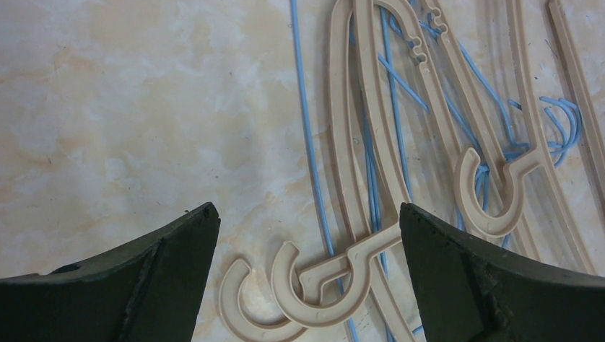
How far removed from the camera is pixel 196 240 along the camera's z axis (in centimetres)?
12.2

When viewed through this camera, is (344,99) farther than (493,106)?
No

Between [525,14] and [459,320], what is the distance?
1.169ft

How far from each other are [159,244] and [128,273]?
0.058ft

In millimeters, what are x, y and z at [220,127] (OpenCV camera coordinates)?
(-62, -33, 239)

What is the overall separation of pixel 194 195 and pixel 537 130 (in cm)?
30.8

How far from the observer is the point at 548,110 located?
0.312 m

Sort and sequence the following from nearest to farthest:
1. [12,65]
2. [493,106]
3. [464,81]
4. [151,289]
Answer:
[151,289], [12,65], [464,81], [493,106]

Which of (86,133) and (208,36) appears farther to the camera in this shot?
(208,36)

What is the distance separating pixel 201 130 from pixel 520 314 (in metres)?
0.219

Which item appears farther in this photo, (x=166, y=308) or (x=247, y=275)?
(x=247, y=275)

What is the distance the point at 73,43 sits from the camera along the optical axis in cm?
21.6

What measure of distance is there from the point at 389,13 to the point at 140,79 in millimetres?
213

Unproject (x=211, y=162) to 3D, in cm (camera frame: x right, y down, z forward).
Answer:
(-6.9, -0.6, 23.7)

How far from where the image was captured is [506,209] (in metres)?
0.251

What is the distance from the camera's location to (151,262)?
87 millimetres

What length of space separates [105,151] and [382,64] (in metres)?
0.230

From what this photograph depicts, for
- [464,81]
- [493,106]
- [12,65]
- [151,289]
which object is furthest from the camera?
[493,106]

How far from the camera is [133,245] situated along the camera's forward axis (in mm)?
95

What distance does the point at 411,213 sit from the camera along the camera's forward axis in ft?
0.431

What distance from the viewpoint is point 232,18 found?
242mm

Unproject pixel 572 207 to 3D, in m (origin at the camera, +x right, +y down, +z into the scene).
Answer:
(0.289, 0.039, 0.325)

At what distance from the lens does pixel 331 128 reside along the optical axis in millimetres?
251
